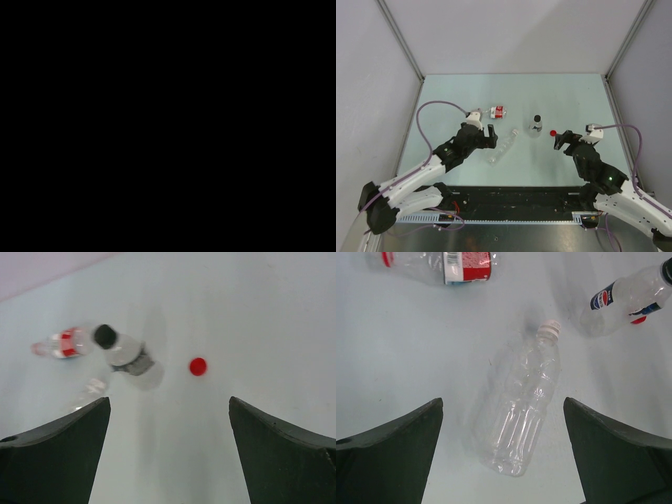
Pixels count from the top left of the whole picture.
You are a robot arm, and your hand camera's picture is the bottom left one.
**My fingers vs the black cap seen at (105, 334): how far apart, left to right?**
3.2 inches to the left, roughly.

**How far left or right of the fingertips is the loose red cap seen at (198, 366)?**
Probably 2.0 inches to the right.

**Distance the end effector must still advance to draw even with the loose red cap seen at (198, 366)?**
That'd be 6.5 inches.

